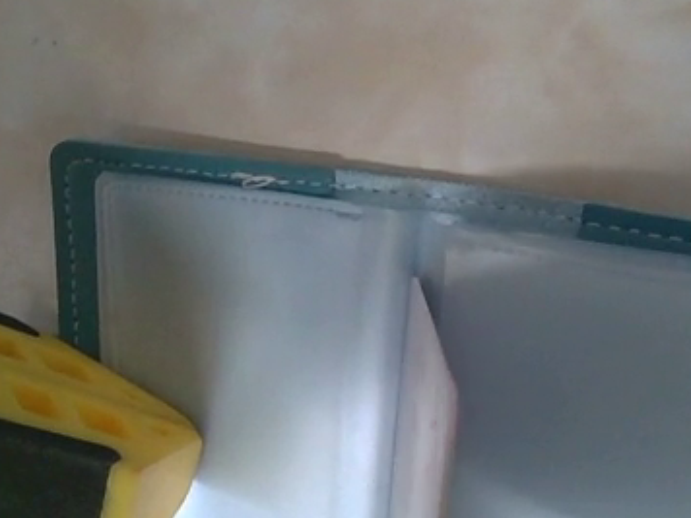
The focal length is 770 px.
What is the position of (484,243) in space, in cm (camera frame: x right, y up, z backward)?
(2.3, 0.2, -12.5)

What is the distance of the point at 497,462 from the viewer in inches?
5.13

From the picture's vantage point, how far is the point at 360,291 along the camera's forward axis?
0.423 ft

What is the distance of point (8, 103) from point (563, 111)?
0.365 feet

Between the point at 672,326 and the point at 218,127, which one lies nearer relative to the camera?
the point at 672,326

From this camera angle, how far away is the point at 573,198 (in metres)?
0.118

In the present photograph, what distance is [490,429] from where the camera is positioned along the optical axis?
0.130 m

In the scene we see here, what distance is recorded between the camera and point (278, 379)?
138 millimetres

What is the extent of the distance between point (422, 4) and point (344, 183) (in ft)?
0.100

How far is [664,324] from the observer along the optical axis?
0.115 m

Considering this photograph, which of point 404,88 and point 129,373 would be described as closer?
point 404,88

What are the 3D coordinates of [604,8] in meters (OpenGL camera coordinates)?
(0.037, 0.036, -0.112)

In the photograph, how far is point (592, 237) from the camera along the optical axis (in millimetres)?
117

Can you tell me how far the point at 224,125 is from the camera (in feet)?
0.467

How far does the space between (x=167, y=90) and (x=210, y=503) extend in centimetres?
7.9

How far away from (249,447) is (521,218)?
6.6 cm
